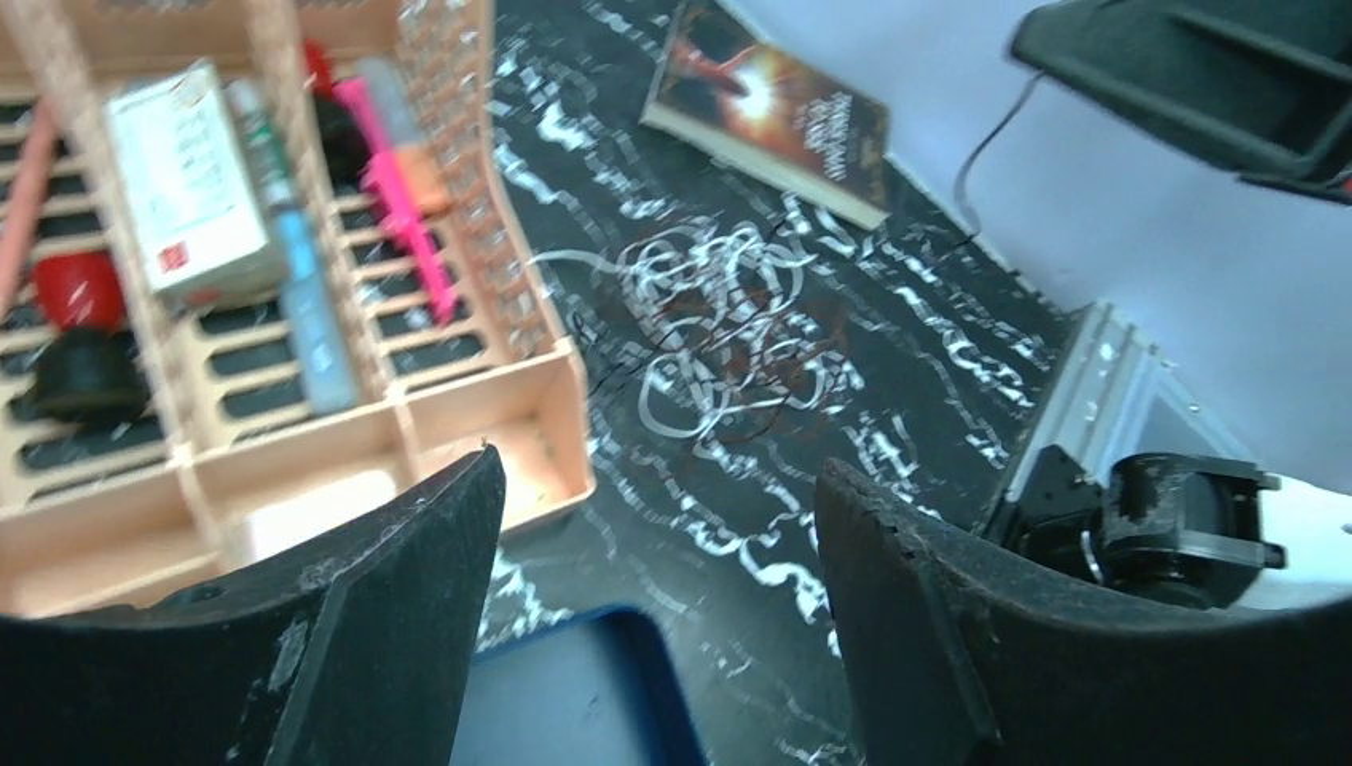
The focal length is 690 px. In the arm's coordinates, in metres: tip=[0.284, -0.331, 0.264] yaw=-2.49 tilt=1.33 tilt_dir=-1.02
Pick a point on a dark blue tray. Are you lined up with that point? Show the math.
Dark blue tray: pixel (574, 701)
Where the gripper would land if lowered straight down: (481, 609)
Gap right in the image ≈ 0.052 m
Gap up in the image ≈ -0.042 m
Image right, in the arm's axes = (cos(yaw), sin(yaw)) = (cos(-2.49), sin(-2.49)) = (-0.795, -0.606)
Image up, in the arm's axes = (-sin(yaw), cos(yaw)) = (0.606, -0.795)
Move = gap right × image right + gap up × image up = 0.052 × (-0.795, -0.606) + (-0.042) × (0.606, -0.795) = (-0.067, 0.002) m
Target = tip + move = (0.284, -0.331) + (-0.067, 0.002) = (0.217, -0.329) m
Distance to move = √((-0.067)² + 0.002²) = 0.067 m
Lined up (within 0.02 m)? 0.067 ≥ 0.02, so no
